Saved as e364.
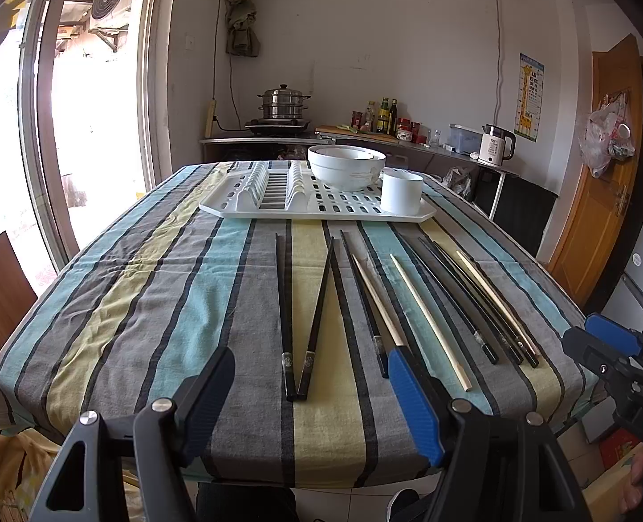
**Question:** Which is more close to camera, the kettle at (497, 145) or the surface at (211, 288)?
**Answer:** surface at (211, 288)

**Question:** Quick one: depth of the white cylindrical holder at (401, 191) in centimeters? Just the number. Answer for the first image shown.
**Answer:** 41.0

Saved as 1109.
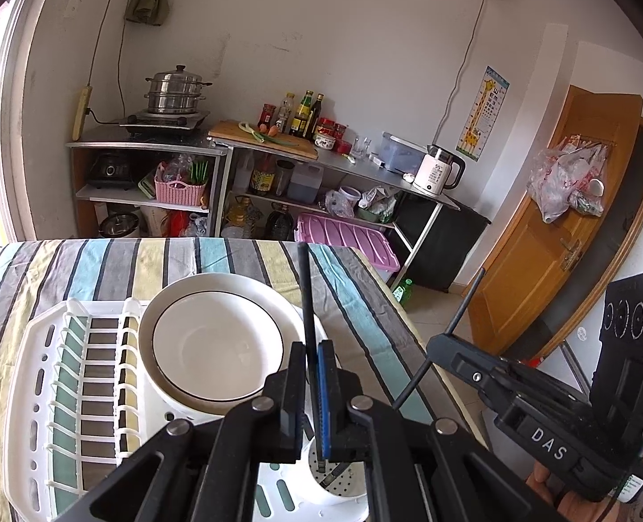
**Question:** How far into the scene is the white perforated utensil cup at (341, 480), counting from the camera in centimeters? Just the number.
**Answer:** 15.7

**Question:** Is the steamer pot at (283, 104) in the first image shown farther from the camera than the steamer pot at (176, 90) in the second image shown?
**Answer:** yes

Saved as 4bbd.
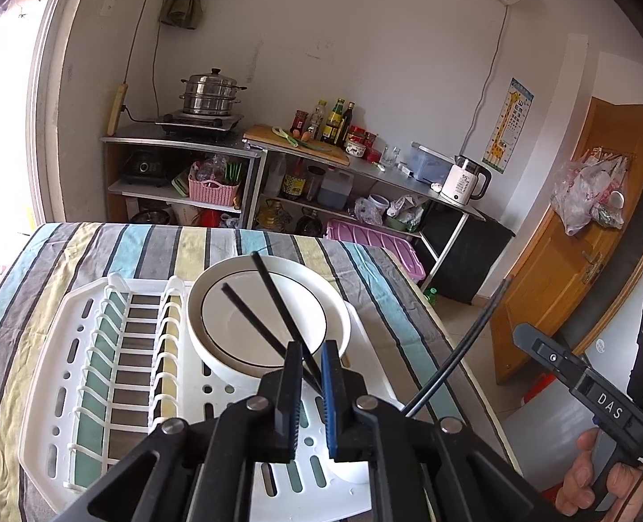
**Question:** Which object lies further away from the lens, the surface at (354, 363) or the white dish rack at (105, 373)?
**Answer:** surface at (354, 363)

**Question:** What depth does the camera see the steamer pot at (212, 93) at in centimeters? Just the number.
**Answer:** 93.7

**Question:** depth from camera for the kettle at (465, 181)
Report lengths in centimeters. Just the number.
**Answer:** 112.5

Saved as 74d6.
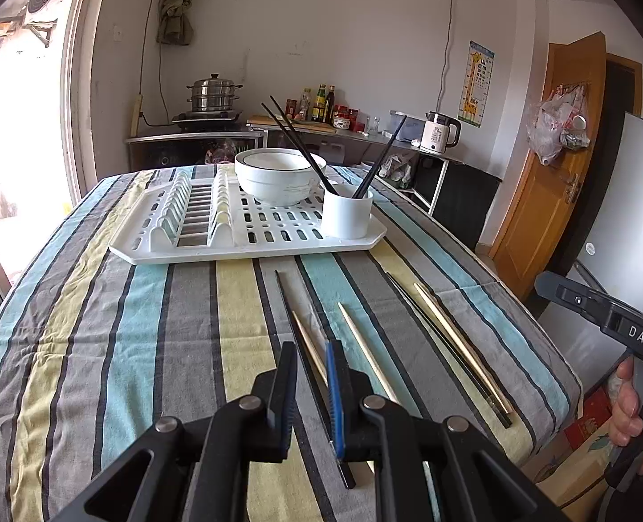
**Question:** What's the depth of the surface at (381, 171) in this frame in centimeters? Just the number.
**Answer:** 168.7

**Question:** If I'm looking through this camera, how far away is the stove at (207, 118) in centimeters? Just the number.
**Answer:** 112.5

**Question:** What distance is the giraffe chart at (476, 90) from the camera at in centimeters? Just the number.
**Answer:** 150.6

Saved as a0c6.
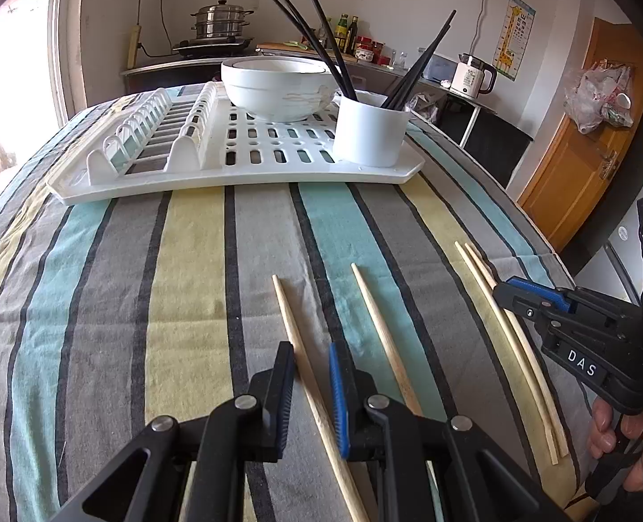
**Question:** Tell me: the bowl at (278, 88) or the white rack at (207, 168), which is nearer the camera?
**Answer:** white rack

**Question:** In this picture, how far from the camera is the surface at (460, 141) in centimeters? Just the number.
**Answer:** 132.5

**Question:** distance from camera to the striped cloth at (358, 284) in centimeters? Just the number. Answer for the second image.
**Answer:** 48.0

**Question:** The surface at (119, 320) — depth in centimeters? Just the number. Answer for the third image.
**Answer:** 24.3

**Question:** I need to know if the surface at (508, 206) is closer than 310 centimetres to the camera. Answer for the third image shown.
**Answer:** yes

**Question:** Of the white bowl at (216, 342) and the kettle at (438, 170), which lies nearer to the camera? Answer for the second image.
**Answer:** white bowl

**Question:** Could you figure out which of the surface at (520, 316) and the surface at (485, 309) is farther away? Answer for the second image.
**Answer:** surface at (485, 309)

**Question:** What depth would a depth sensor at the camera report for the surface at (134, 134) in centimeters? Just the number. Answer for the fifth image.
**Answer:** 21.4

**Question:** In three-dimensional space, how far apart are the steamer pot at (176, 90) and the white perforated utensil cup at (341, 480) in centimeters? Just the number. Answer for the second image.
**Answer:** 126.0

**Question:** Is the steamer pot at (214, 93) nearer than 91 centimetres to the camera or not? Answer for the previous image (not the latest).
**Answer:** no

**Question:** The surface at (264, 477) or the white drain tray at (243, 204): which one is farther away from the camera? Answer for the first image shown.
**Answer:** white drain tray at (243, 204)

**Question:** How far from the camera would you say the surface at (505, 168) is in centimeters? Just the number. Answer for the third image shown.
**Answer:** 153.9

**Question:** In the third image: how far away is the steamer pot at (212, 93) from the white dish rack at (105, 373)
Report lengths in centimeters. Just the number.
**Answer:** 114.2

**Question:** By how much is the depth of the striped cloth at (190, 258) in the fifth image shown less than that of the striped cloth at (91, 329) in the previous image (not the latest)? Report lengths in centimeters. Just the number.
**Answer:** 3.7

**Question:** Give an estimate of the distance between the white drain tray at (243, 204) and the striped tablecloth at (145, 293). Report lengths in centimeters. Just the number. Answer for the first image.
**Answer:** 20.4

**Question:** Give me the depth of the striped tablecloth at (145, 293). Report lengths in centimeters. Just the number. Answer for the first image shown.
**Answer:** 23.6

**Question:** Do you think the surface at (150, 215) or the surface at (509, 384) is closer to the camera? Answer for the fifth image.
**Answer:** surface at (509, 384)

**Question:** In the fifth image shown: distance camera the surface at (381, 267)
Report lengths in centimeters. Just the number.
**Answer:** 17.7

